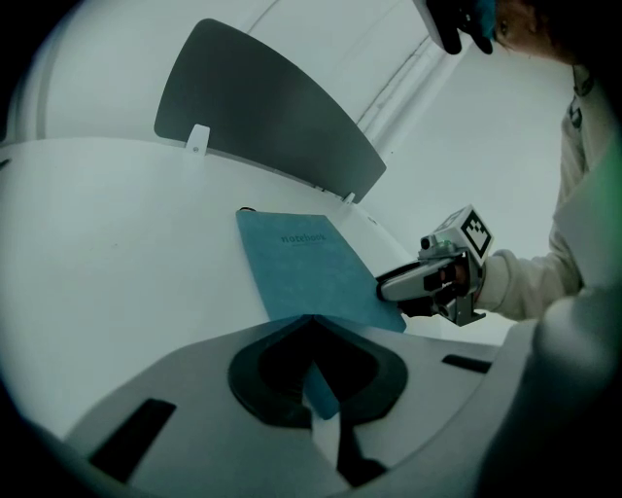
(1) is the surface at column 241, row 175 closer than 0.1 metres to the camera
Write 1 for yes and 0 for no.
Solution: 0
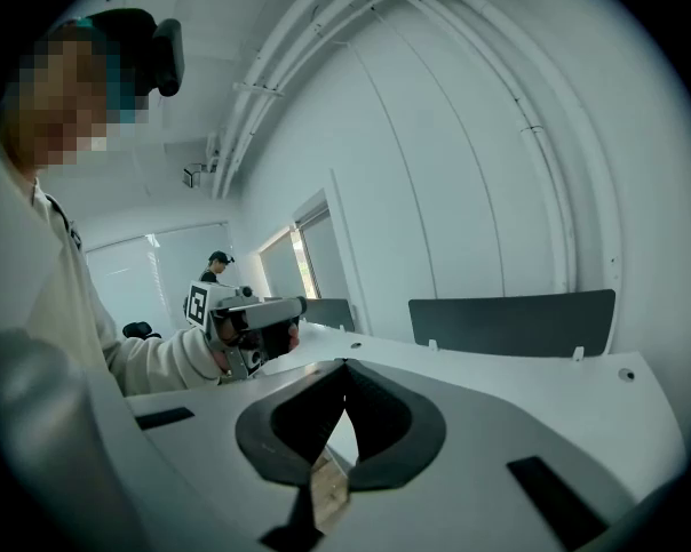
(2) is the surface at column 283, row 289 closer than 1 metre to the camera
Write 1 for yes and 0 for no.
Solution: 0
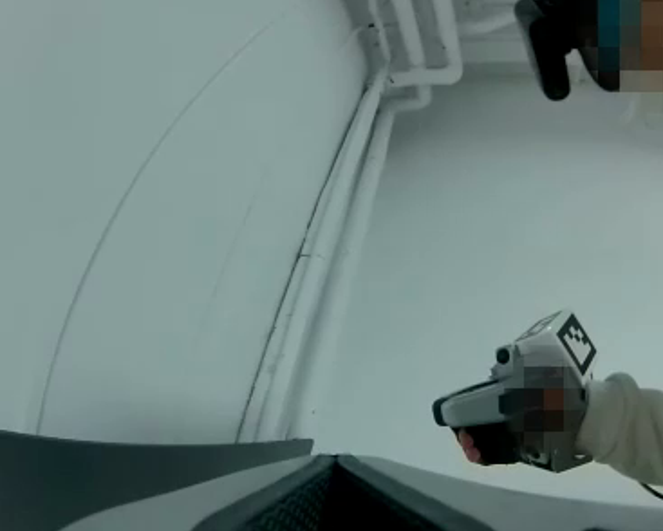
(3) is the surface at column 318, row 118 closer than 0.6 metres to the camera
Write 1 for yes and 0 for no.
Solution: 0
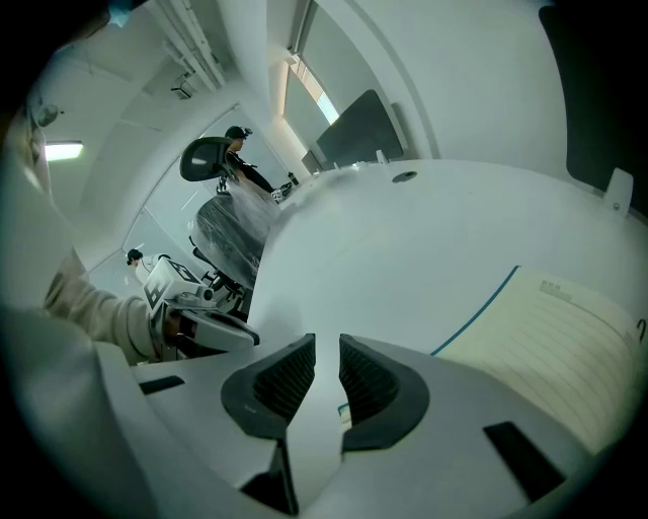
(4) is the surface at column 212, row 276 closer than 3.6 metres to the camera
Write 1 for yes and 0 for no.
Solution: 1
